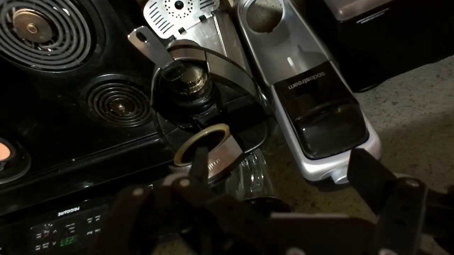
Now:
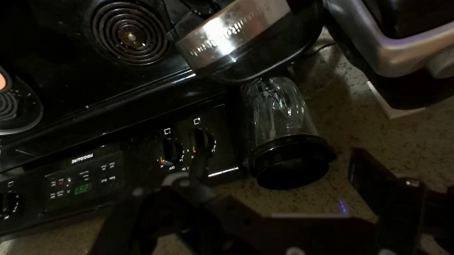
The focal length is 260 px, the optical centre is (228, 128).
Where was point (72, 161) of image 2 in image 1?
[58, 214]
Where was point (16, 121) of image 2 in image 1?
[5, 172]
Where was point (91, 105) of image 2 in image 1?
[78, 158]
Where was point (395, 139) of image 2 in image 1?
[338, 193]
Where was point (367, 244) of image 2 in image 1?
on the gripper
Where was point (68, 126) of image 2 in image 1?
[53, 177]
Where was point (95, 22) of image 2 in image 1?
[90, 96]
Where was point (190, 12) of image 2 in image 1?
[177, 128]
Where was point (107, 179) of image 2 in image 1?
[92, 231]
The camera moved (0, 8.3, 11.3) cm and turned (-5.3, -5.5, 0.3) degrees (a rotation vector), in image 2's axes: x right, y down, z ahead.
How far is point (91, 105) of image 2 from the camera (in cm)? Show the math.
In image 1: (78, 158)
Lens distortion: small
Without the rotation = (78, 158) rotated by (5.3, 5.5, -0.3) degrees = (111, 134)
Shift in y = 134 − 105 = 29 px
Pixels from centre = 134 − 128 = 6 px
Depth = (focal length × move down − pixels from centre × move ahead) / shift = (260 × 8.3 − 6 × 11.3) / 29 = (2158 − 67.8) / 29 = 2090.2 / 29 = 72.1 cm
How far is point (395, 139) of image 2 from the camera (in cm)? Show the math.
In image 1: (338, 193)
Lens distortion: small
Without the rotation = (338, 193) rotated by (5.3, 5.5, -0.3) degrees = (367, 170)
Shift in y = 170 − 139 = 31 px
Pixels from centre = 170 − 128 = 42 px
Depth = (focal length × move down − pixels from centre × move ahead) / shift = (260 × 8.3 − 42 × 11.3) / 31 = (2158 − 474.6) / 31 = 1683.4 / 31 = 54.3 cm
